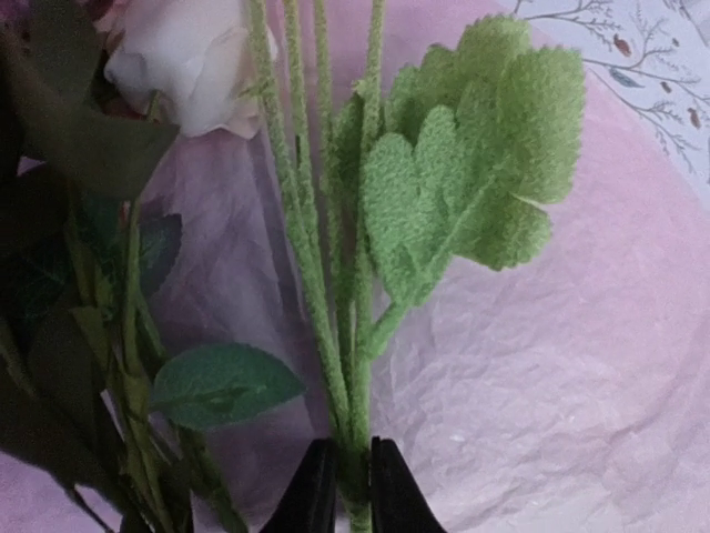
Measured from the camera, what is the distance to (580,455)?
0.335 ft

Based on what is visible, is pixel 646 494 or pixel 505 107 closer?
pixel 505 107

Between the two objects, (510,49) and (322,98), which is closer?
(510,49)

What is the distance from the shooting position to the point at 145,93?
0.063m

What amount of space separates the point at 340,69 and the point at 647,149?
12.3 cm

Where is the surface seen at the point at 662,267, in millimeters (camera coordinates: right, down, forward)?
(120, 2, 112)

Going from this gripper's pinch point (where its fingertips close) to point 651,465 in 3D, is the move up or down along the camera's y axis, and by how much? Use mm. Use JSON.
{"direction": "down", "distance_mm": 30}

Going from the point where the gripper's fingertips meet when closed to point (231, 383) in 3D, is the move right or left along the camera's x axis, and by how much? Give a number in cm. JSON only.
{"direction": "left", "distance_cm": 2.5}

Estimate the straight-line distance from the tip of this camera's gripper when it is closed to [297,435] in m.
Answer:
0.016

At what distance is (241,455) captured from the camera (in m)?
0.092

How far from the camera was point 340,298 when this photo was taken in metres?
0.087

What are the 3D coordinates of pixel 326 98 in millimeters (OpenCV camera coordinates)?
(-7, -43, 94)

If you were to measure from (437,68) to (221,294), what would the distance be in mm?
77

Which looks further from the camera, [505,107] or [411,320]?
[411,320]

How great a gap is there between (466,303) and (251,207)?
0.210 feet

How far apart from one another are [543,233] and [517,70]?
0.032 meters

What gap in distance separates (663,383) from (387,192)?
0.136m

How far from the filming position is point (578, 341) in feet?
0.346

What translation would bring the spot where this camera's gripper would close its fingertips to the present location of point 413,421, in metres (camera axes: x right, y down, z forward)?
(0.017, -0.008, 0.004)

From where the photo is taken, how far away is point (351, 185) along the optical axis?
3.25 inches

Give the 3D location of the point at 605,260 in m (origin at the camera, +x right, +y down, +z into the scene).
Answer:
(0.086, 0.000, 0.108)

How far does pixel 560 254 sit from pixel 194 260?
0.352 feet

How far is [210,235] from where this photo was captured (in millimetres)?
94

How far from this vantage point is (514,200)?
0.068m

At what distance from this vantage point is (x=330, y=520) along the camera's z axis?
0.083 meters
